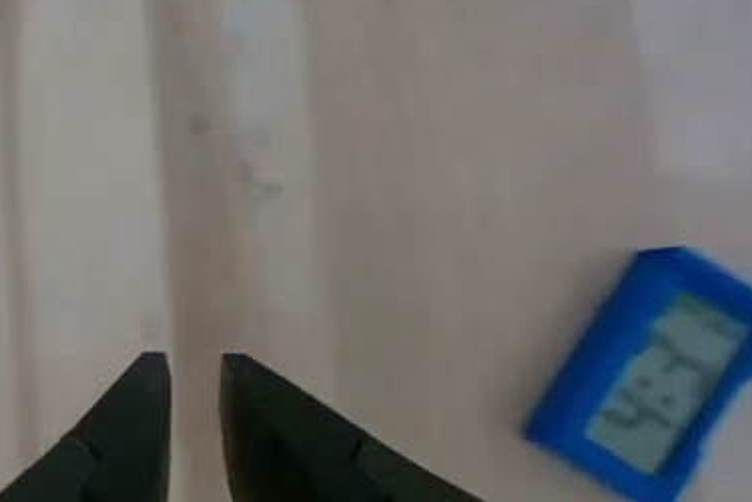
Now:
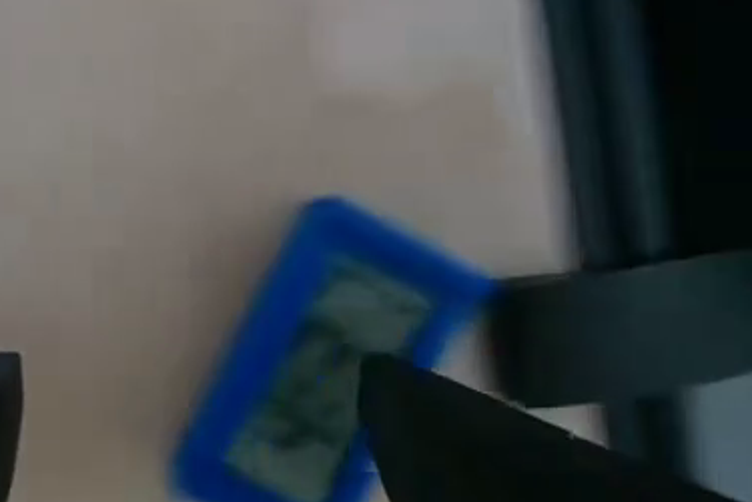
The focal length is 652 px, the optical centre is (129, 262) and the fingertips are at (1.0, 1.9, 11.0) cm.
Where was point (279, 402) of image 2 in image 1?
[625, 394]
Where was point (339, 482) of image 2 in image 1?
[675, 455]
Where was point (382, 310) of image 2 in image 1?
[707, 332]
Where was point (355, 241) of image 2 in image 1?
[690, 280]
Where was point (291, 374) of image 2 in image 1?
[634, 374]
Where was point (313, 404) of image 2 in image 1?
[652, 396]
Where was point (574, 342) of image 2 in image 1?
out of view
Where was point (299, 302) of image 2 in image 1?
[642, 322]
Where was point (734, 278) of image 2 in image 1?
out of view
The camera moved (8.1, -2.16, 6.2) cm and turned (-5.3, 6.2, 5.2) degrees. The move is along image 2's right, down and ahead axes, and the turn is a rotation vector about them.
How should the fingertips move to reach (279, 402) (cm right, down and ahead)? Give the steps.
In image 1: (625, 394)
Lens distortion: small
Without the rotation = (625, 394) rotated by (5.3, -6.2, -5.2) degrees = (524, 287)
Shift in x = 524 - 279 = 245 px
Pixels from centre = 524 - 129 = 395 px
Depth = (focal length * move right - pixels from centre * move ahead) / shift = (652 * 8.1 - 395 * 6.2) / 245 = (5281.2 - 2449) / 245 = 2832.2 / 245 = 11.6 cm
Right of the camera = (x - centre x) * depth / focal length = (279 - 129) * 11.6 / 652 = 2.7 cm
Down from the camera = (y - centre y) * depth / focal length = (402 - 262) * 11.6 / 652 = 2.5 cm
Offset = (right, down, depth) - fingertips = (2.7, 2.5, 11.6) - (1.0, 1.9, 11.0) = (1.7, 0.6, 0.6) cm
Between the fingers? yes
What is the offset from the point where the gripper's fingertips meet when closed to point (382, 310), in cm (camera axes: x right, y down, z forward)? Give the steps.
In image 1: (707, 332)
Lens distortion: small
Without the rotation = (707, 332) rotated by (5.3, -6.2, -5.2) degrees = (592, 223)
Shift in x = 592 - 382 = 210 px
Pixels from centre = 592 - 129 = 463 px
Depth = (focal length * move right - pixels from centre * move ahead) / shift = (652 * 8.1 - 463 * 6.2) / 210 = (5281.2 - 2870.6) / 210 = 2410.6 / 210 = 11.5 cm
Right of the camera = (x - centre x) * depth / focal length = (382 - 129) * 11.5 / 652 = 4.5 cm
Down from the camera = (y - centre y) * depth / focal length = (310 - 262) * 11.5 / 652 = 0.8 cm
Offset = (right, down, depth) - fingertips = (4.5, 0.8, 11.5) - (1.0, 1.9, 11.0) = (3.5, -1.1, 0.5) cm
Between the fingers? maybe
